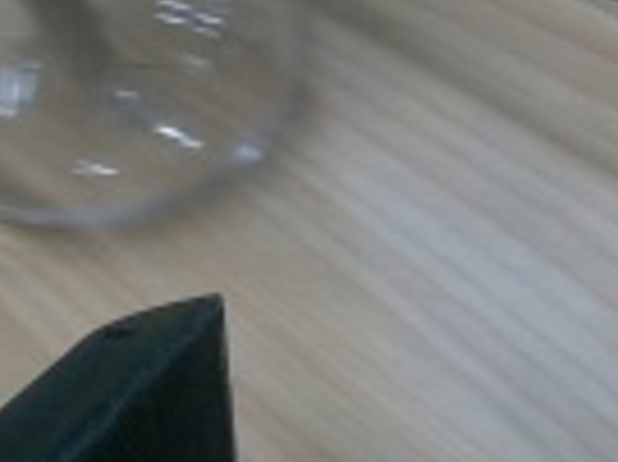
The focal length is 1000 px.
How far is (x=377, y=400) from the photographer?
150 millimetres

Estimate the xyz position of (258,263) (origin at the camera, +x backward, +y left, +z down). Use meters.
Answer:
(-0.170, 0.008, 0.006)

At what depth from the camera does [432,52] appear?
0.195 meters

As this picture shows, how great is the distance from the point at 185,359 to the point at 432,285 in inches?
3.19

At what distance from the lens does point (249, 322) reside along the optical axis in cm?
16.3

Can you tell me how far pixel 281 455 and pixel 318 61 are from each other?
0.083m

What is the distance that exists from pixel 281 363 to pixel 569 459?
1.85 inches

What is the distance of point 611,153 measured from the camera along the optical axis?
6.77 inches

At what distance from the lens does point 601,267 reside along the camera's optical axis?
0.157 metres

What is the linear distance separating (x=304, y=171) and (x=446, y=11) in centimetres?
4.9

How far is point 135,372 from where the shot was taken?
0.081 metres

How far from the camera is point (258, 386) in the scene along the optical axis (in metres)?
0.155

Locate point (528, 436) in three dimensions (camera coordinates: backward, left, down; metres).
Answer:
(-0.141, -0.032, 0.030)

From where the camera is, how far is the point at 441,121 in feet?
0.602

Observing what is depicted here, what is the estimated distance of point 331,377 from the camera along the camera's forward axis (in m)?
0.154

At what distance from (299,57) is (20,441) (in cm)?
13.7

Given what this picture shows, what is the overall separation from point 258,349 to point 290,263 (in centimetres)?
1.7

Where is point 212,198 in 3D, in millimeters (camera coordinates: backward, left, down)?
(-180, 16, -5)
